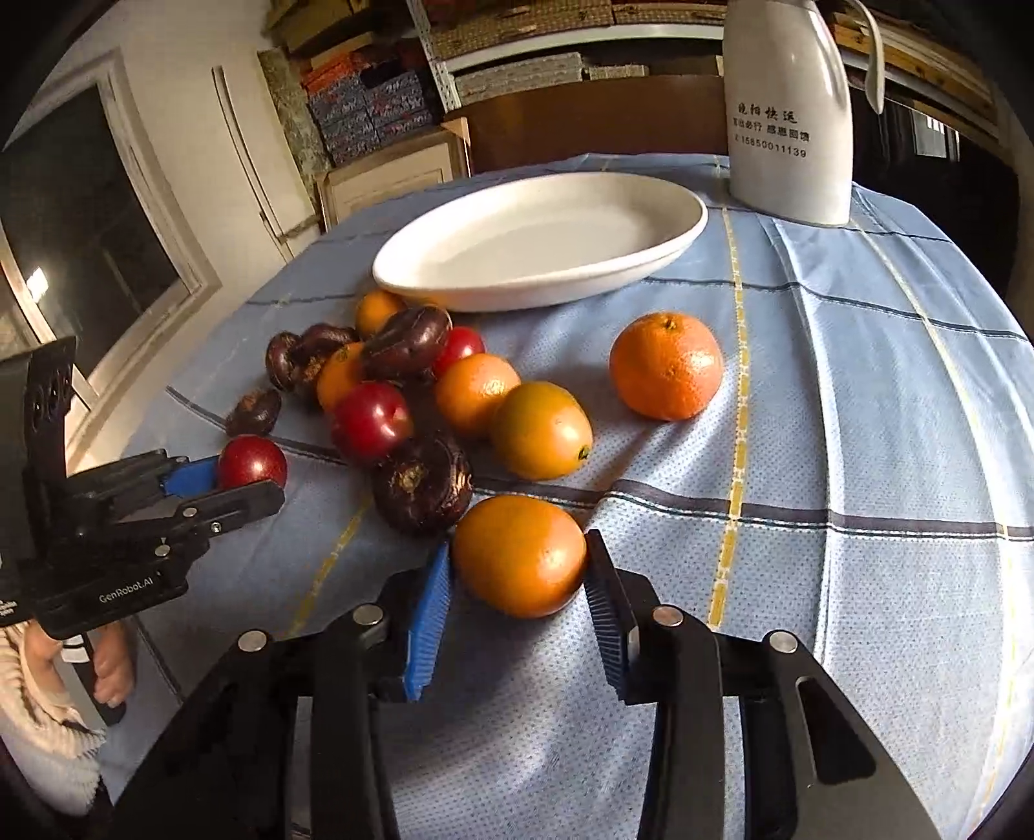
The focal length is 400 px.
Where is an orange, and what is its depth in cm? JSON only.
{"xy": [518, 552], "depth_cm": 10.5}
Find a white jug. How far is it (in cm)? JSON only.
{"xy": [802, 179], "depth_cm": 23.4}
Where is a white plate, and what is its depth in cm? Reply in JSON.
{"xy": [547, 240], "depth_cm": 29.4}
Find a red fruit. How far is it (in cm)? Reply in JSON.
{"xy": [371, 415], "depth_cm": 16.0}
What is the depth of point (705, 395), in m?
0.14
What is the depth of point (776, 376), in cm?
16.1
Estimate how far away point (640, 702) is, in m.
0.07
